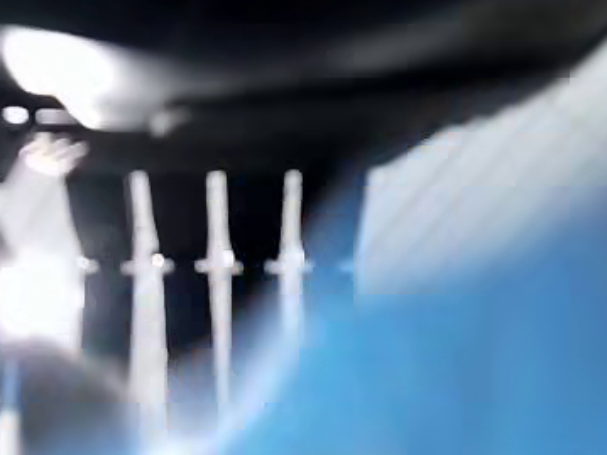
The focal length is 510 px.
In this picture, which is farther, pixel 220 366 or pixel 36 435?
pixel 220 366

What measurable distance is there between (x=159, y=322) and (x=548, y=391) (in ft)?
0.313

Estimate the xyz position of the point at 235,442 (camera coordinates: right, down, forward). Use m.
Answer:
(-0.014, 0.045, 0.101)

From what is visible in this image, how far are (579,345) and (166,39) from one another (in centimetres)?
10.5

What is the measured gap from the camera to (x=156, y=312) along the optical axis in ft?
0.297

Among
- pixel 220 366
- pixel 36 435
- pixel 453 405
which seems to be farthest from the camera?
pixel 453 405

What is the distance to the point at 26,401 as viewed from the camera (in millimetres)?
71

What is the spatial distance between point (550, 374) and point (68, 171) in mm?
117

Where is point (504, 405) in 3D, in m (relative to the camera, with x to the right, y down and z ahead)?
(0.048, 0.043, 0.125)

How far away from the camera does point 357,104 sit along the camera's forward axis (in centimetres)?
6.9

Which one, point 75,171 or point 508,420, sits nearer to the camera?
point 75,171

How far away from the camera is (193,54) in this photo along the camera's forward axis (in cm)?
7.1

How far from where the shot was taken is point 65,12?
6.7 centimetres

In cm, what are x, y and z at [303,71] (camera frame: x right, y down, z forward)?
(0.0, -2.1, 7.3)

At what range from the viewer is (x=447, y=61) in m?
0.078

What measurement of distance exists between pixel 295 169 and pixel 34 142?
37mm

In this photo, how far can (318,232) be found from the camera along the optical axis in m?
0.086

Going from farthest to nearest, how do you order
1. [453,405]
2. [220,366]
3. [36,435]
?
[453,405] > [220,366] > [36,435]

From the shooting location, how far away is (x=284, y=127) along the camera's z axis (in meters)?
0.069

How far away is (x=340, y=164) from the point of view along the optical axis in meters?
0.074

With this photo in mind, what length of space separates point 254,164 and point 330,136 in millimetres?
15

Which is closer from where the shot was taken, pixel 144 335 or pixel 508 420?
pixel 144 335

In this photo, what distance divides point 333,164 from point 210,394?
0.044 m
